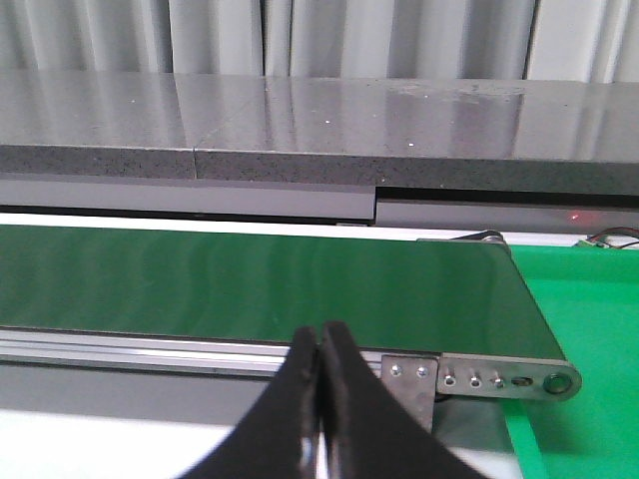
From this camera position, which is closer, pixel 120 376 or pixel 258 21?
pixel 120 376

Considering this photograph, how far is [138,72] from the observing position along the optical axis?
118.8 centimetres

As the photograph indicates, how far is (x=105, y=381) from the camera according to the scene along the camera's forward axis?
0.371 m

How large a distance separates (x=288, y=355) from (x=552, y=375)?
0.245m

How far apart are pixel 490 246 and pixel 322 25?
0.881 meters

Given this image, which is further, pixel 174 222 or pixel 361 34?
pixel 361 34

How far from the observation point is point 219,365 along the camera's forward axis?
1.016ft

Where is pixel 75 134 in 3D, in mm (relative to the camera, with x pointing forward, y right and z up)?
(656, -319, 124)

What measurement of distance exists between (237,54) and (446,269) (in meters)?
0.945

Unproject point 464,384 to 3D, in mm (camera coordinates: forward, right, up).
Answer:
(292, 88, -93)

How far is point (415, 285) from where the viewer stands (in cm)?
36.3

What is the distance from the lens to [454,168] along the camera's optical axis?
0.566 m

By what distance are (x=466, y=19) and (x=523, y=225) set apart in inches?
25.50

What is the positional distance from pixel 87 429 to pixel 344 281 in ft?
0.659

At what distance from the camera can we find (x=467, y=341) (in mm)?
303

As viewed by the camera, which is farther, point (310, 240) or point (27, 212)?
point (27, 212)

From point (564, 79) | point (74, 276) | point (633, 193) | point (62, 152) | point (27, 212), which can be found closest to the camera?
point (74, 276)

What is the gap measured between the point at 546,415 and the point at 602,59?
3.272ft

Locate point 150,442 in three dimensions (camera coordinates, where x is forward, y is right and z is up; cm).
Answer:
(32.1, -10.8, -13.9)

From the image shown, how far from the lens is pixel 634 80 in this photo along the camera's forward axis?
3.590 feet

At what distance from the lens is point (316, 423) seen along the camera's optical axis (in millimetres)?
79

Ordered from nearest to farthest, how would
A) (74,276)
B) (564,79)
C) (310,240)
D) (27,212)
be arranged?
(74,276) → (310,240) → (27,212) → (564,79)

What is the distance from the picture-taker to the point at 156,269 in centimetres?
38.3
